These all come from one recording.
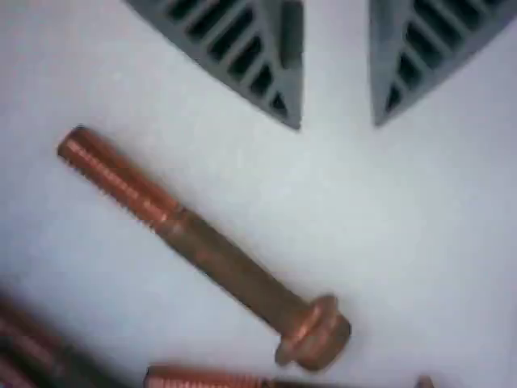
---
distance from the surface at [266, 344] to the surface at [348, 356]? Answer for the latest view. 36 mm
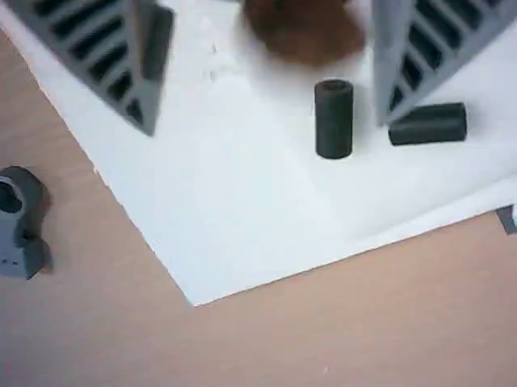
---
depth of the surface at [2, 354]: 258 mm
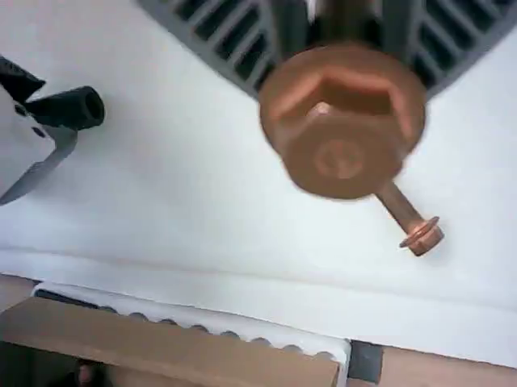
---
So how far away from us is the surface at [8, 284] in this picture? 286 mm
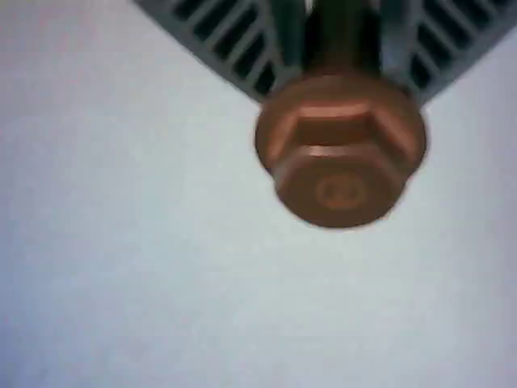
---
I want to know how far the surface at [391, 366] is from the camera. 252 mm
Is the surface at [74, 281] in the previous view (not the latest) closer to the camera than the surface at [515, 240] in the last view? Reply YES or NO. NO
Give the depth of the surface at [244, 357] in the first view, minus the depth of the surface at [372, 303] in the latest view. -94 mm
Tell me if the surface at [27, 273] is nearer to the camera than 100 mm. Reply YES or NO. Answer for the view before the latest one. NO
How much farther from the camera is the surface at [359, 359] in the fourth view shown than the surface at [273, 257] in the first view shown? 81 mm
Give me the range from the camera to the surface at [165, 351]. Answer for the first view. 165 mm
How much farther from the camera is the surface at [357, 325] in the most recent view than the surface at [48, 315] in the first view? 82 mm
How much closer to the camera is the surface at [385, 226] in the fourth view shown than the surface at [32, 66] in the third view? 44 mm
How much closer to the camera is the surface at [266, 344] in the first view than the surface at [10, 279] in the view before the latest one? 124 mm
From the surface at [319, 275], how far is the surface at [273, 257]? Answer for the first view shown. 23 mm
